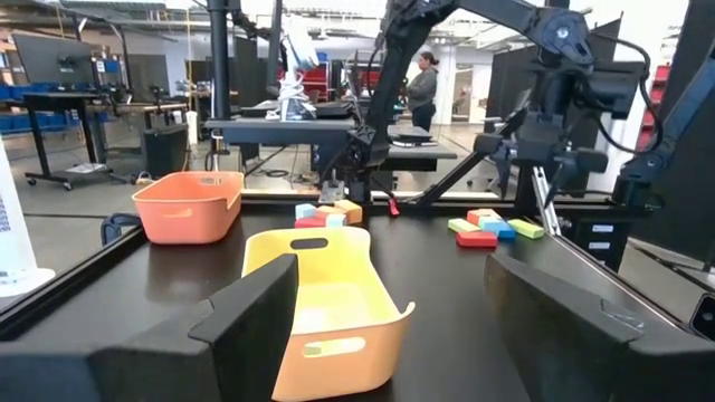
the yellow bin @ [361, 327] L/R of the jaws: Left.
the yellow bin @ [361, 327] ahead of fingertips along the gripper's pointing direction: 12.3 cm.
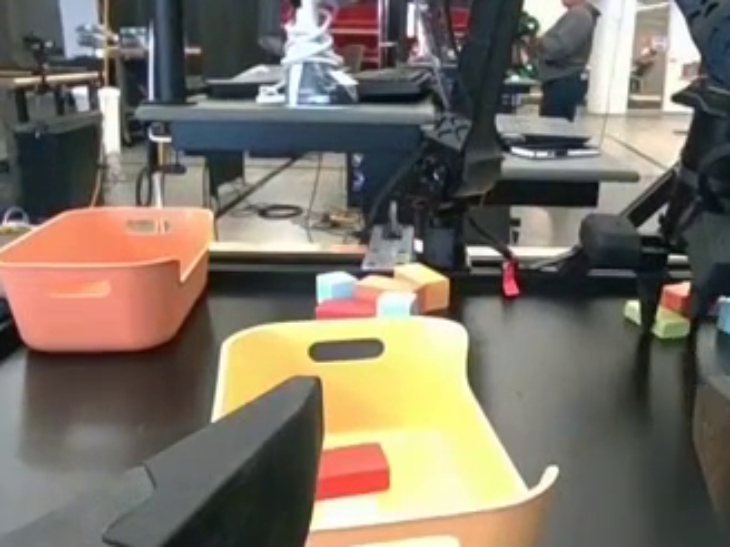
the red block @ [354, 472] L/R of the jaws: Left.
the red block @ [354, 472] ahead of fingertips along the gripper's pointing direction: 24.0 cm.
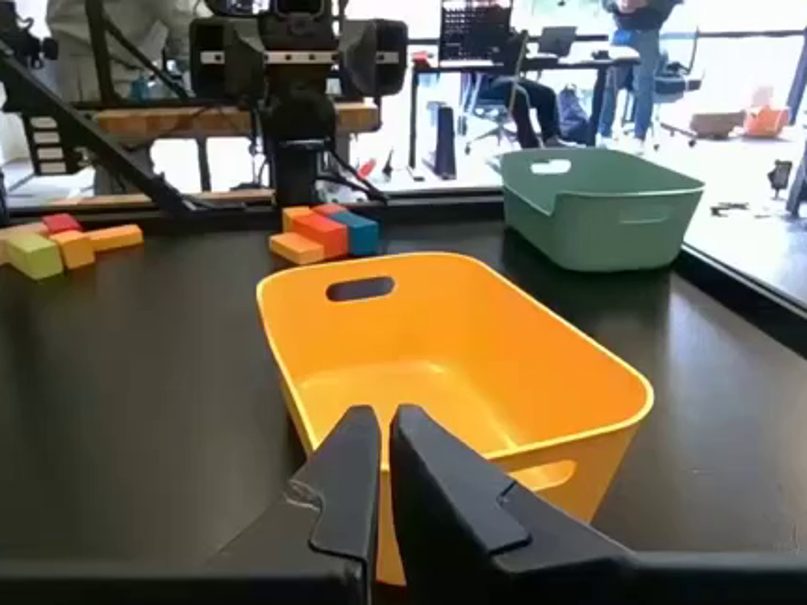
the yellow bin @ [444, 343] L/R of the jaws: Right.
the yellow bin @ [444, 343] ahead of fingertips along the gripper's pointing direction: 29.8 cm.
